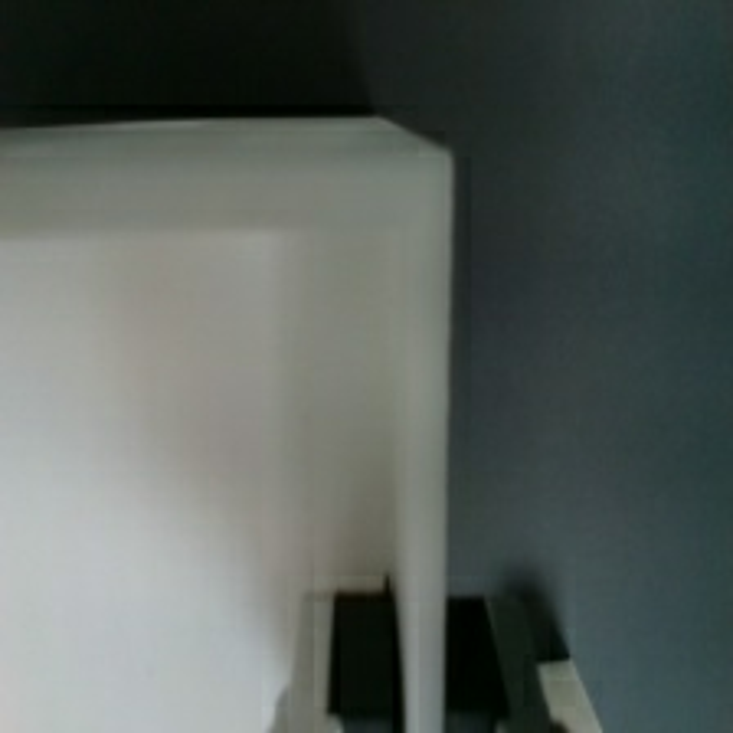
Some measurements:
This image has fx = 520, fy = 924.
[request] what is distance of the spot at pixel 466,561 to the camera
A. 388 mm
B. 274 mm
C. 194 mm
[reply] C. 194 mm
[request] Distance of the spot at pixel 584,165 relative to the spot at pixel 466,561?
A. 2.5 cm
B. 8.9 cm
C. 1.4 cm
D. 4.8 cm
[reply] B. 8.9 cm
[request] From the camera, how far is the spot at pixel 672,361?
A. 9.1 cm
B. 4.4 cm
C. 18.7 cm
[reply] C. 18.7 cm
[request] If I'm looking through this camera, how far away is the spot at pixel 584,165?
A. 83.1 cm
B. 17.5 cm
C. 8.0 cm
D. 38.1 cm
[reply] B. 17.5 cm
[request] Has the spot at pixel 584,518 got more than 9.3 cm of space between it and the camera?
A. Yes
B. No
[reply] A. Yes
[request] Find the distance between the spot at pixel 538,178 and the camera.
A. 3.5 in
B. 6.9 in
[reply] B. 6.9 in
